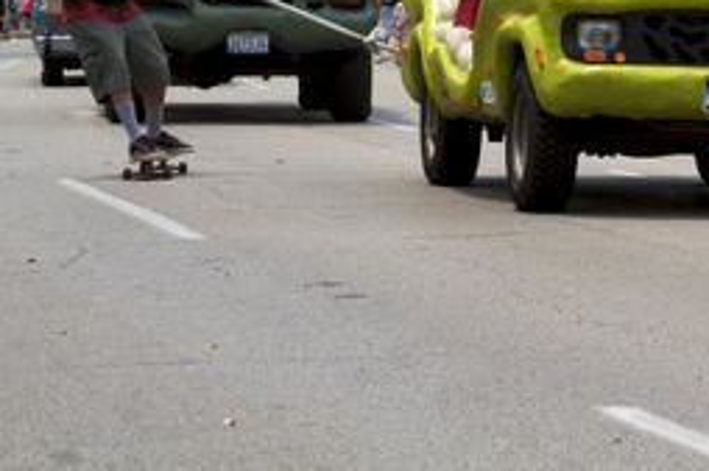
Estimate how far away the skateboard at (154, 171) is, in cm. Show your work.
Edge pixels: (121, 171), (188, 168)
Actual size: about 40.4 cm
Apparent size = sqrt((188 - 121)^2 + (171 - 168)^2) = 67 px
Focal length: about 3060 px
Depth = focal length * actual size / apparent size = 3060 * 40.4 / 67 = 1845.1 cm
